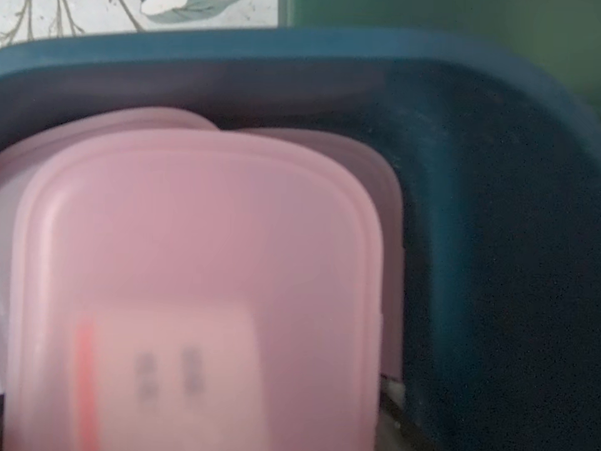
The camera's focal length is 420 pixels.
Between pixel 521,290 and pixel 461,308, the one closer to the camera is pixel 521,290.
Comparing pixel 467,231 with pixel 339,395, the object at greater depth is pixel 467,231.
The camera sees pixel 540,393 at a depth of 5 in.
